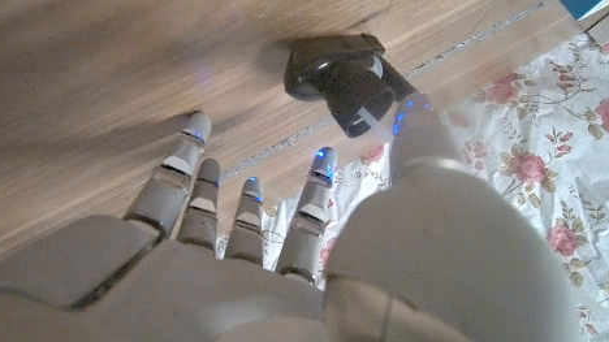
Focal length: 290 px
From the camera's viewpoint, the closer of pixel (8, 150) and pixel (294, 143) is pixel (8, 150).
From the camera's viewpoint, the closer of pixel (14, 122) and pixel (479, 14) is pixel (14, 122).
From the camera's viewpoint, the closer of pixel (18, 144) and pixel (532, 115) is pixel (18, 144).
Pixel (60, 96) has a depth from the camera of 0.113 m.
